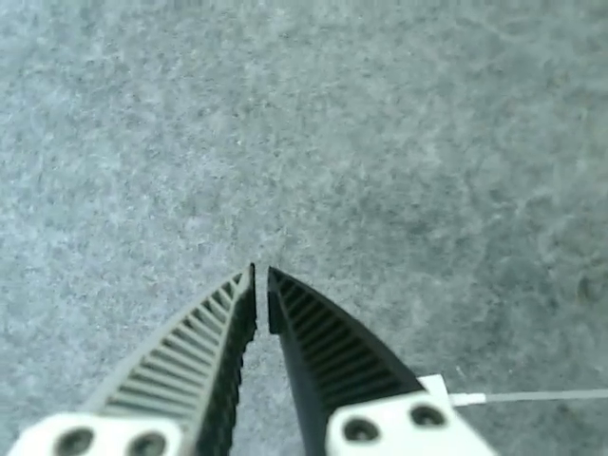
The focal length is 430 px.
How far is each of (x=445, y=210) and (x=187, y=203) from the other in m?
0.126

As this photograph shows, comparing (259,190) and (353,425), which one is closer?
(353,425)

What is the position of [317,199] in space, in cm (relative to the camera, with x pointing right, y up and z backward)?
(0.7, 1.5, -21.0)

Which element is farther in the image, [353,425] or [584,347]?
[584,347]

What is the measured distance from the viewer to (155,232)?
215 mm

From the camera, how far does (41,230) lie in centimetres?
21.9

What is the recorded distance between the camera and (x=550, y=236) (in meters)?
0.202

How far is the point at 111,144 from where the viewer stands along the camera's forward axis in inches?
8.55

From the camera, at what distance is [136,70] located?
0.711ft

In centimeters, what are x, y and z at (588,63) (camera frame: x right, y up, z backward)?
(13.5, 7.9, -20.4)

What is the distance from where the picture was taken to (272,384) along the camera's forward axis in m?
0.211

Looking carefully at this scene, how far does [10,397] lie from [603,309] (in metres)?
0.296

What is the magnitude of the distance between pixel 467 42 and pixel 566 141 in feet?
0.217

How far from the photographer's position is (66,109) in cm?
21.9

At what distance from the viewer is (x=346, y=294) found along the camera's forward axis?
209 mm

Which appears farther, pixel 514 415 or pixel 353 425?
pixel 514 415

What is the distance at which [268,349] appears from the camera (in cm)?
21.1

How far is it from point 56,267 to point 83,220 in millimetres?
27

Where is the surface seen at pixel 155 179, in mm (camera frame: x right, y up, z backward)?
(-74, 25, -215)

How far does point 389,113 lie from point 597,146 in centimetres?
9.8
